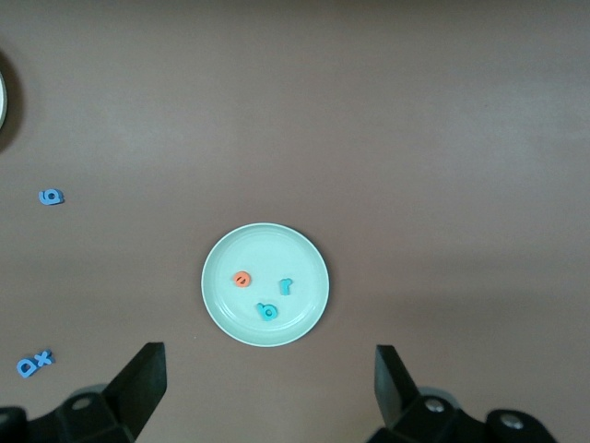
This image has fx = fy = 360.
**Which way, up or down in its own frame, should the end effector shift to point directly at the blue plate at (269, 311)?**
down

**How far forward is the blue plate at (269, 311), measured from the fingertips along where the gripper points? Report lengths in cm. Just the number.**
39.7

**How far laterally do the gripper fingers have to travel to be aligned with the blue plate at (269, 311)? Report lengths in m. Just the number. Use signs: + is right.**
-0.030

